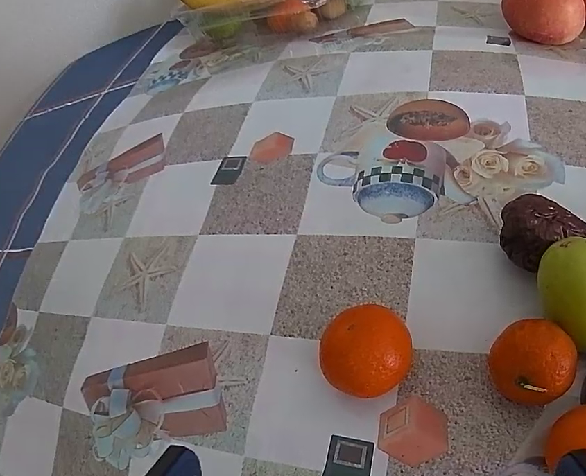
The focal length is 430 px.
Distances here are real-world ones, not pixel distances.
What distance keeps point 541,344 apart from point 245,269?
0.511ft

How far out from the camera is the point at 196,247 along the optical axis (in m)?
0.255

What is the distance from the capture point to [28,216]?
360mm

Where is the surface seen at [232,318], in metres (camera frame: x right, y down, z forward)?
(-0.032, 0.041, 0.218)

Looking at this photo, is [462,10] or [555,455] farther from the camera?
[462,10]

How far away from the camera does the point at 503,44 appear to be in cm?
29.4

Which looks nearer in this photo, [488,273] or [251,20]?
[488,273]

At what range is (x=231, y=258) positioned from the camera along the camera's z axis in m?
0.242

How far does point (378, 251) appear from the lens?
0.215 m

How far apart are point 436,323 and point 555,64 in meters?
0.235

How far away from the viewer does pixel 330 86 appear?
307mm

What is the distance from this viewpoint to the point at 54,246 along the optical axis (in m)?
0.312

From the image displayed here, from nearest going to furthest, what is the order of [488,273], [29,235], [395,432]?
1. [395,432]
2. [488,273]
3. [29,235]

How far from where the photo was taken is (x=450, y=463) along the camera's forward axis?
0.145 m

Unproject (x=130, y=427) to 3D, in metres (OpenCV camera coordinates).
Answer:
(-0.091, 0.095, 0.199)

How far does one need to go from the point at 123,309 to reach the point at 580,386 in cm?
25.1

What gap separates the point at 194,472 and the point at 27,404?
21.1 centimetres
